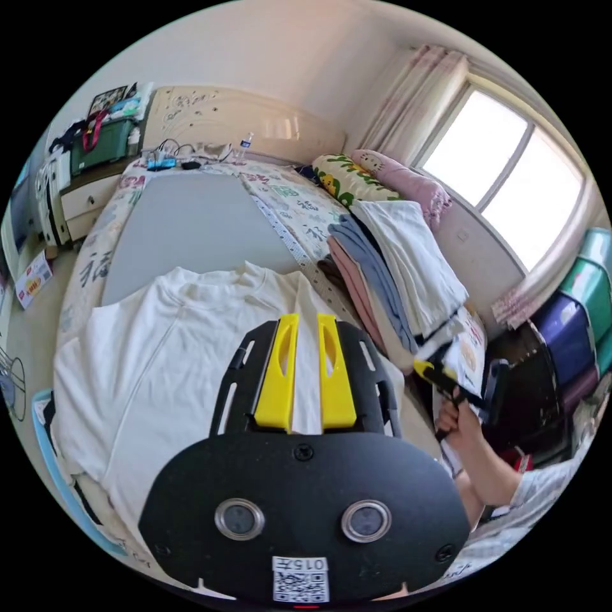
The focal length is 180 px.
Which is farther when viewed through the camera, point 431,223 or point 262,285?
point 431,223

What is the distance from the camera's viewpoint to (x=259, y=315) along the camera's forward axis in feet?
1.307

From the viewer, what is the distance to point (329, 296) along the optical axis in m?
0.553

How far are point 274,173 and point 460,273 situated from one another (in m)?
2.095

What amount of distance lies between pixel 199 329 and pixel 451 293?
0.717 meters

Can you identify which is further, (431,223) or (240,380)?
(431,223)

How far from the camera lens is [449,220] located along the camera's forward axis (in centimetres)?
139.2

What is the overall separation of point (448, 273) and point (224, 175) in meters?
1.396

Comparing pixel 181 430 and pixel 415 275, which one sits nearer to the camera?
pixel 181 430

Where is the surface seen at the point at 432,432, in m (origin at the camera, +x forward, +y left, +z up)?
(0.367, -0.362, -0.353)

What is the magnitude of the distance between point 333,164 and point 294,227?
1262 mm

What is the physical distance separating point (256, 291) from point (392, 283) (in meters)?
0.368

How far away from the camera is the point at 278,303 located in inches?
17.19

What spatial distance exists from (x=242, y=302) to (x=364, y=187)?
148.1 centimetres

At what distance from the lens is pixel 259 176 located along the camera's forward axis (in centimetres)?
112.5

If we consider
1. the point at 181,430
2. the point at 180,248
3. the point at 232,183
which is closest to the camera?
the point at 181,430

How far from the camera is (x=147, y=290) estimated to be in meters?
0.292

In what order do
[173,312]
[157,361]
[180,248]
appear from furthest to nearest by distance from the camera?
[180,248] → [173,312] → [157,361]

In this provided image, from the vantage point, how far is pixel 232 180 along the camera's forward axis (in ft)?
2.950

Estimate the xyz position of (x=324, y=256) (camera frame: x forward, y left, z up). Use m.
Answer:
(0.683, -0.066, 0.213)

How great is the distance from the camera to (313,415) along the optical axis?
1.010ft

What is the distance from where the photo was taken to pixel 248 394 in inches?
2.73

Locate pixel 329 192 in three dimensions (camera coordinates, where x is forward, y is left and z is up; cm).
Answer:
(144.7, -20.8, 110.5)
